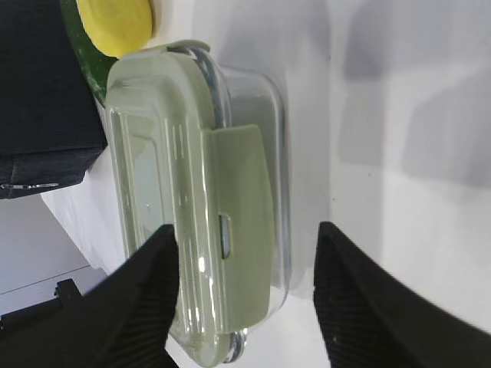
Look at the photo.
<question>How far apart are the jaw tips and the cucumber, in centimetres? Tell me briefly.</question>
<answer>roughly 23.7 centimetres</answer>
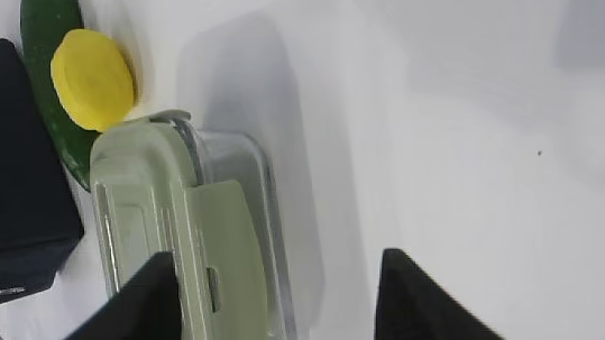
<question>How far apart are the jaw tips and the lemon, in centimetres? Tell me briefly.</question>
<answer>roughly 25.8 centimetres</answer>
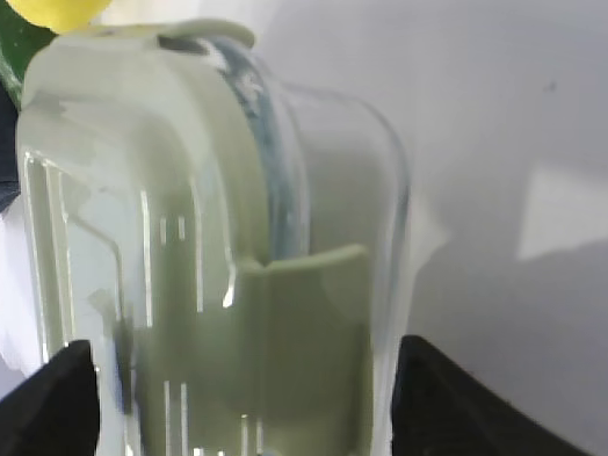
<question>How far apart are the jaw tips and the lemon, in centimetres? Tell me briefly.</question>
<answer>roughly 14.8 centimetres</answer>
